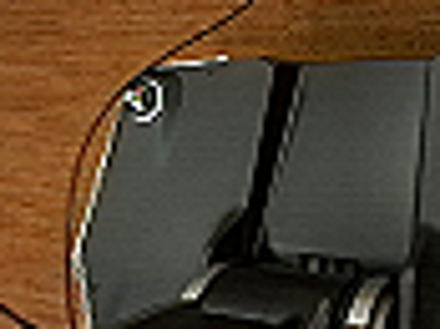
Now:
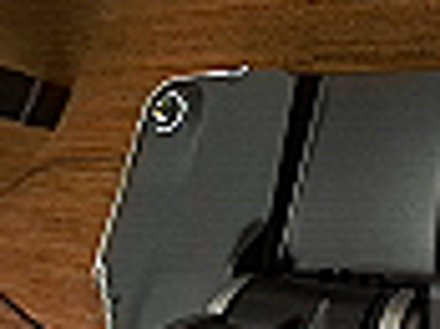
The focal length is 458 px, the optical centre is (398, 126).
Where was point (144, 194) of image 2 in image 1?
[123, 182]
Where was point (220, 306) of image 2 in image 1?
[194, 292]
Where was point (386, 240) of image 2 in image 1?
[363, 227]
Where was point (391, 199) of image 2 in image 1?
[369, 187]
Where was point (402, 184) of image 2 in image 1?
[379, 172]
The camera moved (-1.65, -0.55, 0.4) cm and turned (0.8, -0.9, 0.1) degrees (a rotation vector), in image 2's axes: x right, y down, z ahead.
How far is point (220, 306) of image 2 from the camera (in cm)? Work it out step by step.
Same point in image 1: (194, 292)
Lens distortion: small
Without the rotation = (194, 292) rotated by (-0.8, 0.9, -0.1) degrees = (202, 298)
Disparity in x = 202 - 220 = -18 px
Pixels from centre = 202 - 398 = -196 px
Depth = (focal length * move right - pixels from centre * move ahead) / disparity = (458 * (-1.65) - (-196) * 0.4) / (-18) = (-755.7 - (-78.4)) / (-18) = -677.3 / (-18) = 37.6 cm
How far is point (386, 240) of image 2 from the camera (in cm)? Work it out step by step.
Same point in image 1: (363, 227)
Lens distortion: small
Without the rotation = (363, 227) rotated by (-0.8, 0.9, -0.1) degrees = (370, 234)
Disparity in x = 370 - 386 = -16 px
Pixels from centre = 370 - 398 = -28 px
Depth = (focal length * move right - pixels from centre * move ahead) / disparity = (458 * (-1.65) - (-28) * 0.4) / (-16) = (-755.7 - (-11.2)) / (-16) = -744.5 / (-16) = 46.5 cm
